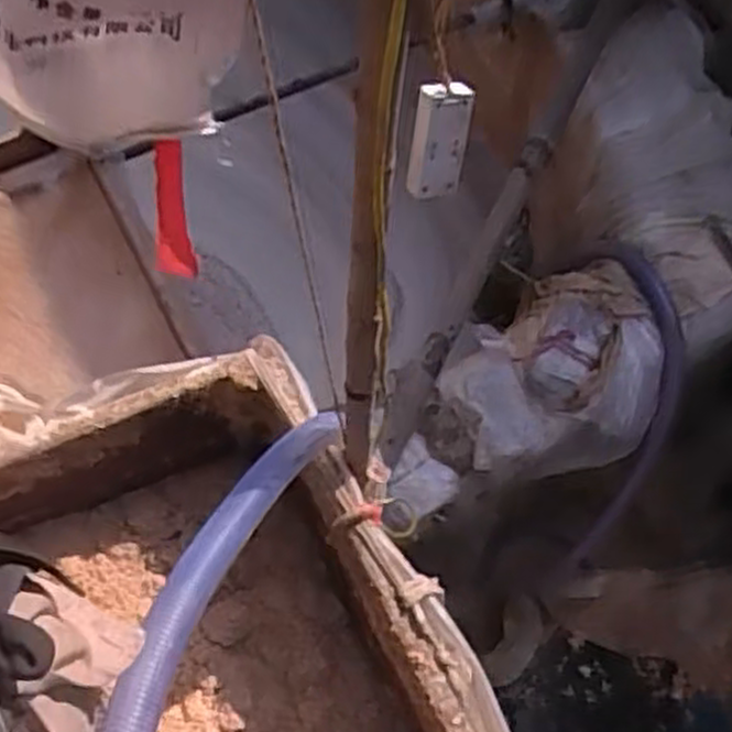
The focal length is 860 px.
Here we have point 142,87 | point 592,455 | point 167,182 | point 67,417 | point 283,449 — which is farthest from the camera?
point 592,455

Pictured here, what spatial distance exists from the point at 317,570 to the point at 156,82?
0.880m

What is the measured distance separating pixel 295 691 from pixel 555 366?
0.930m

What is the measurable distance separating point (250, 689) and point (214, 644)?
0.090 m

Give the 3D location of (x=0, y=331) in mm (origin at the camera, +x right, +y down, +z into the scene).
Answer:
(-823, -64, 1958)

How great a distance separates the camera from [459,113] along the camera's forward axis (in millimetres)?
766

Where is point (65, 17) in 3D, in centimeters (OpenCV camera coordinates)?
(-17.0, -19.0, 52.3)

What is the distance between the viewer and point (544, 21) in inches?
92.06

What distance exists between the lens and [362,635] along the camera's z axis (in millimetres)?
1270

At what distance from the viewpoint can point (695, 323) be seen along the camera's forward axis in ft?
6.543

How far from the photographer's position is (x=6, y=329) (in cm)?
195.9

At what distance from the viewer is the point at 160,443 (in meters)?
1.276

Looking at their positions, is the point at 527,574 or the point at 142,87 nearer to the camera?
the point at 142,87

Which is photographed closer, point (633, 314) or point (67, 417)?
point (67, 417)

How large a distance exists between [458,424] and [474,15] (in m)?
1.100

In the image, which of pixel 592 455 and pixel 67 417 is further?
pixel 592 455

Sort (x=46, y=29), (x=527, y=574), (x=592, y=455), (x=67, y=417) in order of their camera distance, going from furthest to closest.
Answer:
(x=527, y=574)
(x=592, y=455)
(x=67, y=417)
(x=46, y=29)

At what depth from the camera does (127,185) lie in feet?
6.559

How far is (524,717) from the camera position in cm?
211.9

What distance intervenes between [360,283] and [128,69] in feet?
1.056

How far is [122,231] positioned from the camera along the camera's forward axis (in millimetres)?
2010

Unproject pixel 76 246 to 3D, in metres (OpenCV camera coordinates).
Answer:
(-0.652, -0.252, 1.993)

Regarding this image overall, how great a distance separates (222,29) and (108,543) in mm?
933
